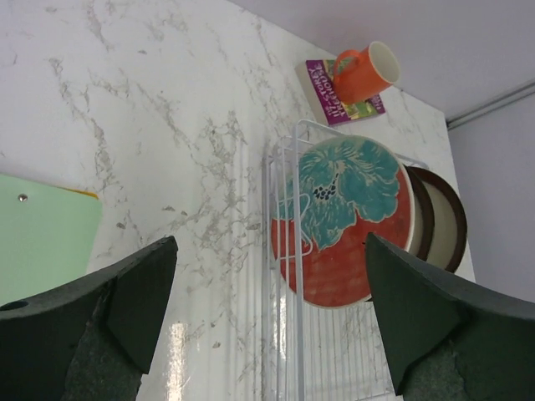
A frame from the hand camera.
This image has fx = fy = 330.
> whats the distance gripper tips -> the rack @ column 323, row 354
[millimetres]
That's about 419 mm.
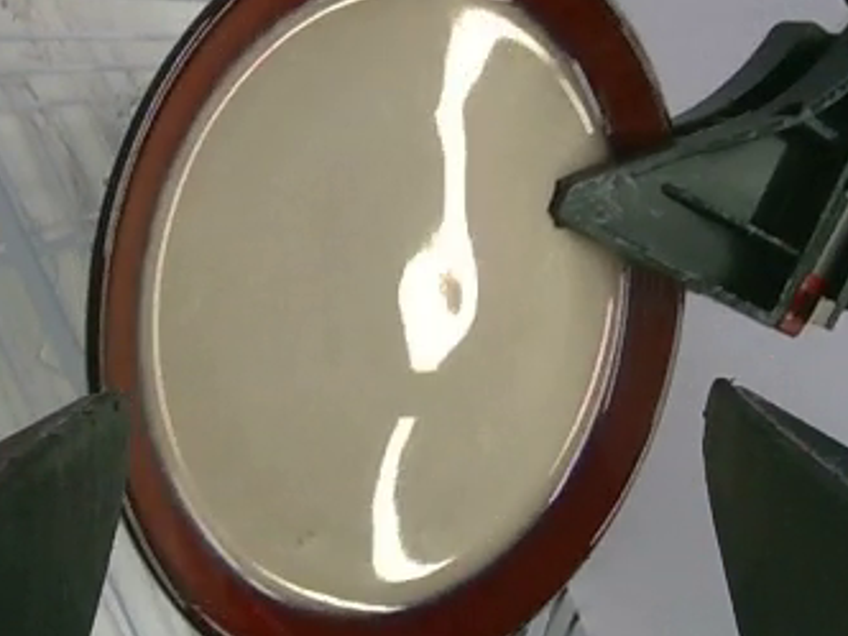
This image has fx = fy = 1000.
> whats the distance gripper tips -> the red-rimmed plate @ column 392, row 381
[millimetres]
That's about 119 mm.
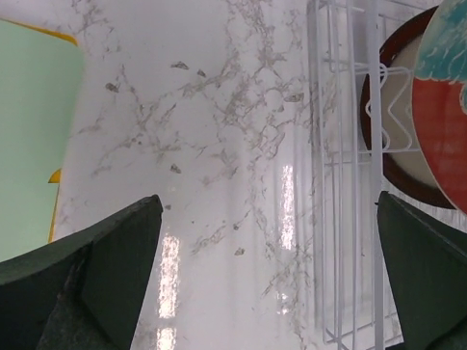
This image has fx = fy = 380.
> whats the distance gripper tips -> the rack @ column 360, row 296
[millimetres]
That's about 364 mm.
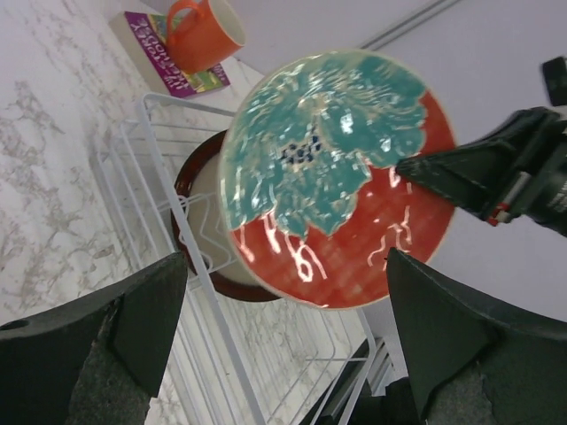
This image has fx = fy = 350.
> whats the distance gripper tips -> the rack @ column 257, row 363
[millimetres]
That's about 385 mm.
